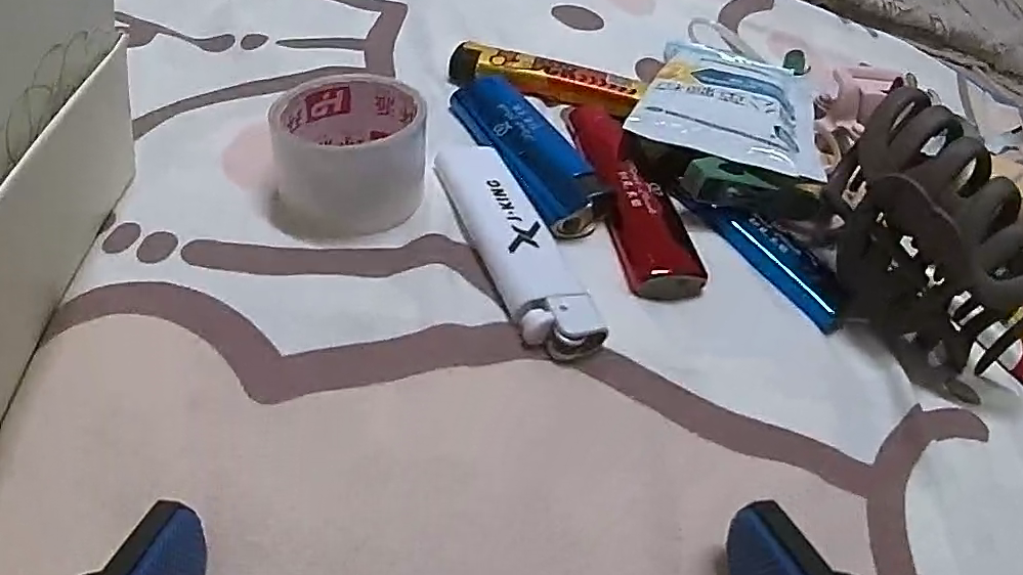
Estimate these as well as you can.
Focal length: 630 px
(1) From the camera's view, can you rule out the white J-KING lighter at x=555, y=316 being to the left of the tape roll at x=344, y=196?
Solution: Yes.
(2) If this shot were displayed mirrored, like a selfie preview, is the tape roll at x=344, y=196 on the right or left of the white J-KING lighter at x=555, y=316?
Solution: Right.
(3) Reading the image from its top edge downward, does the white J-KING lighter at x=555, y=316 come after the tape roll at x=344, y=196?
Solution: Yes.
